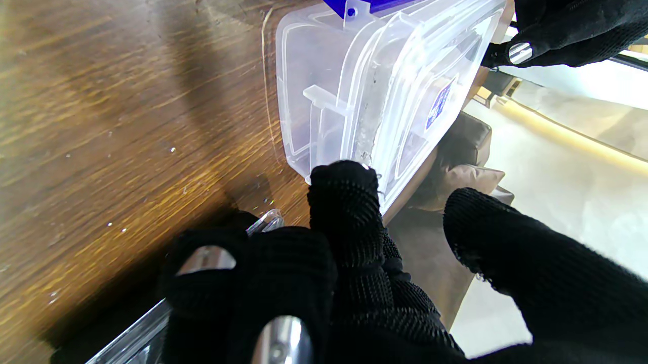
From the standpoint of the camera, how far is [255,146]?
0.191 metres

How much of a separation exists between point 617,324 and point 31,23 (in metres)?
0.170

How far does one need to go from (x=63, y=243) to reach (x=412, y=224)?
0.523 meters

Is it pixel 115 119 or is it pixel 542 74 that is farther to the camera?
pixel 542 74

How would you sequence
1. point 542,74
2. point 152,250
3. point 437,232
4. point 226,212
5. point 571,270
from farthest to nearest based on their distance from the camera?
point 542,74
point 437,232
point 226,212
point 152,250
point 571,270

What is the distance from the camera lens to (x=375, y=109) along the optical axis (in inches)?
5.51

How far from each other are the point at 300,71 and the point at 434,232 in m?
0.477

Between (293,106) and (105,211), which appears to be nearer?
(105,211)

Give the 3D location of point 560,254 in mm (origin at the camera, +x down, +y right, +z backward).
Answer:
(17, 53, -63)

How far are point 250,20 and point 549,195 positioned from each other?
72.0 cm

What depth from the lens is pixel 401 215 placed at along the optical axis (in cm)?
57.0

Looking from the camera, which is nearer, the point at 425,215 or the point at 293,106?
the point at 293,106

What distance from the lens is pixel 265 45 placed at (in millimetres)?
155

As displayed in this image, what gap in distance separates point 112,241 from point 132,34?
0.336ft

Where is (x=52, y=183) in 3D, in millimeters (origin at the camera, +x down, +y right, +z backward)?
(2, -111, -109)

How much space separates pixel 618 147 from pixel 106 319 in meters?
1.049

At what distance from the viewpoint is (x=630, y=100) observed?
74.1 cm

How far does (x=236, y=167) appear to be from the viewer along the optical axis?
186mm

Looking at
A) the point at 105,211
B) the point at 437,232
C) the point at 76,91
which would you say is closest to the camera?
the point at 76,91

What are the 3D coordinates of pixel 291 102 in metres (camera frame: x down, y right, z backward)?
(-0.049, -0.025, -0.176)

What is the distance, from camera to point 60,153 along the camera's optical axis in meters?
0.106

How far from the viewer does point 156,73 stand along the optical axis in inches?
4.66

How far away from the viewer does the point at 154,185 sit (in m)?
0.145
